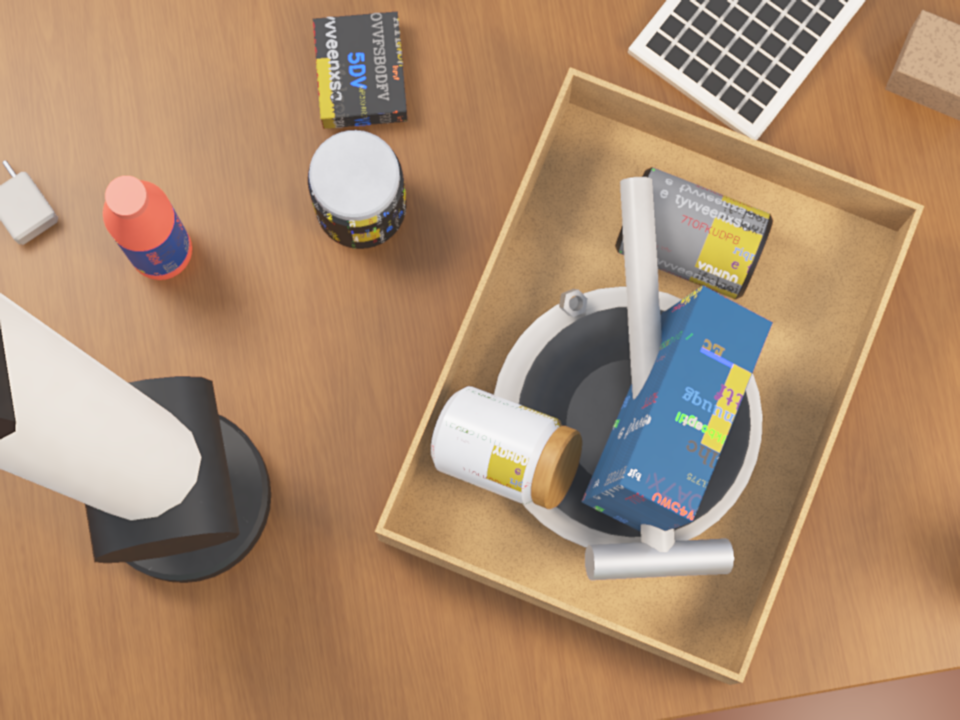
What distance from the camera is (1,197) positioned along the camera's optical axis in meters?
1.62

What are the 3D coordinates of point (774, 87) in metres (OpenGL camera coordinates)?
(0.244, 0.225, -1.651)

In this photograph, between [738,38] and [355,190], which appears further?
[738,38]

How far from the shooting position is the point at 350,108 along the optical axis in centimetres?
163.1

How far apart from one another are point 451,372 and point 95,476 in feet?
1.46

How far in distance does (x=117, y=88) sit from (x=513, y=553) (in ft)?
1.67

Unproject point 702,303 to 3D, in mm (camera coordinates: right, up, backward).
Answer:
(167, 42, -1497)

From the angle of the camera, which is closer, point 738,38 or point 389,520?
point 389,520

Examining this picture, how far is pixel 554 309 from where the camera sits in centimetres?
160.6

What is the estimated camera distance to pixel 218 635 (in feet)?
5.18

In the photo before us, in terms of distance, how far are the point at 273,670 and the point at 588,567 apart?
0.27 metres

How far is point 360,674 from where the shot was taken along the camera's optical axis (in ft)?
5.17

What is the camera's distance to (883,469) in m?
1.61

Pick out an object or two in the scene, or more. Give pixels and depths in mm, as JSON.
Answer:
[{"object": "box", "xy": [360, 70], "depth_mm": 1637}]

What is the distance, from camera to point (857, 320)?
1.63 metres

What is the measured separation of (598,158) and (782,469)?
0.30 meters

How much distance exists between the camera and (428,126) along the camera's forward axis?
165.8 centimetres
